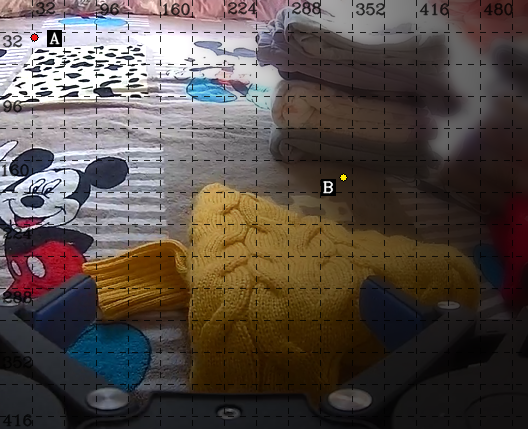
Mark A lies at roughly 810 mm from the camera.
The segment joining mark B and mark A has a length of 806 mm.
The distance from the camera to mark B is 539 mm.
